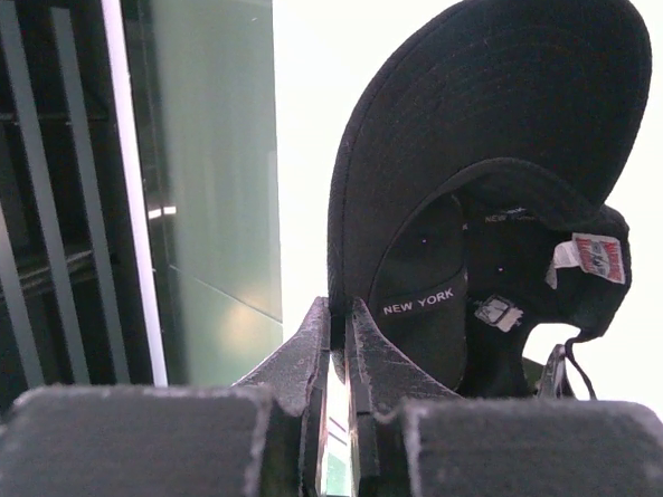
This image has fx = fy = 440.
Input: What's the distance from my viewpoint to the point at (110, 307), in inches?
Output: The camera is 71.6 in from the point at (110, 307).
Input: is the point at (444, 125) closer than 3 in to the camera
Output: No
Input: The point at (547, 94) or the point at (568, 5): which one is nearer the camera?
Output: That's the point at (568, 5).
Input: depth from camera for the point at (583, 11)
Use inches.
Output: About 6.0 in.
